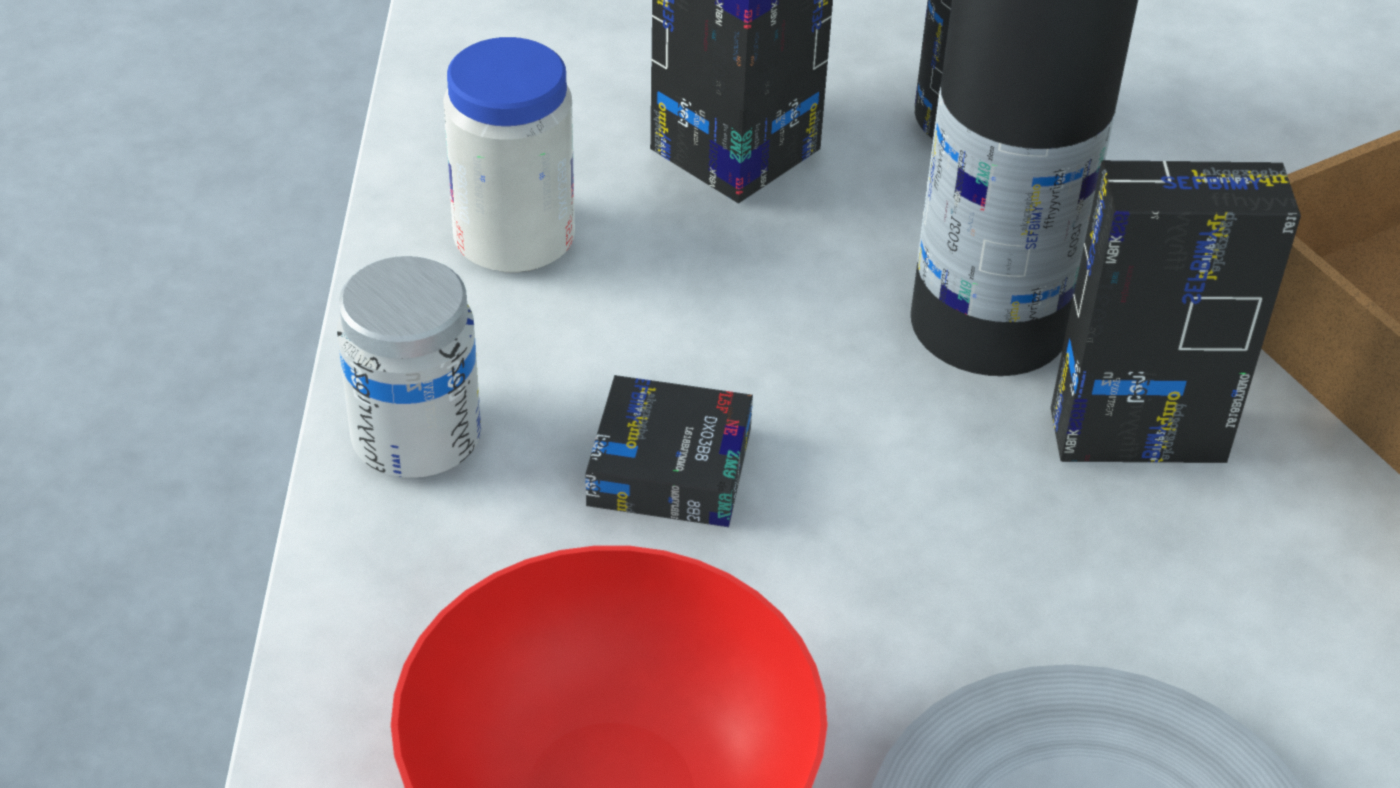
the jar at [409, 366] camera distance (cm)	100.4
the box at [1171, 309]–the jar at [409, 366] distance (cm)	36.8
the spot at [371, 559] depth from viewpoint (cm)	102.5
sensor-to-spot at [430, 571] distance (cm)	102.0
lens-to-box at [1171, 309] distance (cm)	100.8
